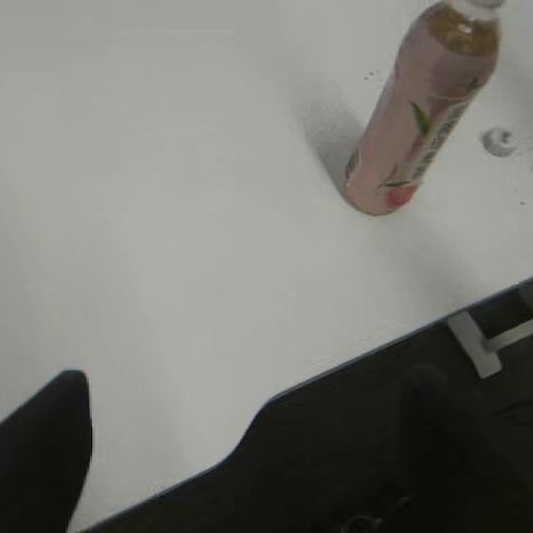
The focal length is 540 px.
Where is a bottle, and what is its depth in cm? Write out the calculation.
Pixel: (448, 56)
Opposite edges: (387, 83), (459, 118)
Apparent span = sqrt((459 - 387)^2 + (118 - 83)^2) = 80 px
Actual span ≈ 5.5 cm
Distance = focal length * actual span / apparent span = 540 * 5.5 / 80 = 37.1 cm
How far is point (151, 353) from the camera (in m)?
0.386
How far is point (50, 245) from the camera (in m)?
0.422
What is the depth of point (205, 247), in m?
0.434
